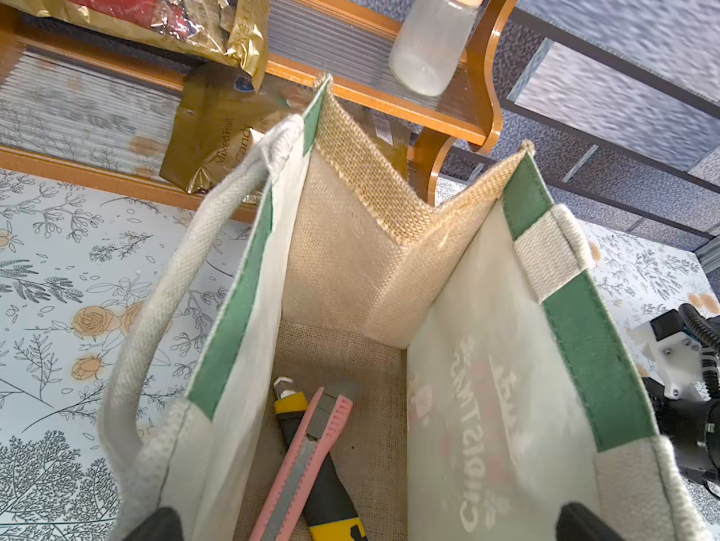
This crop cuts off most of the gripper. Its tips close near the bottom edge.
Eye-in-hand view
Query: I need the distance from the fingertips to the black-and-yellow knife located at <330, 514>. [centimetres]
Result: about 22.7 centimetres
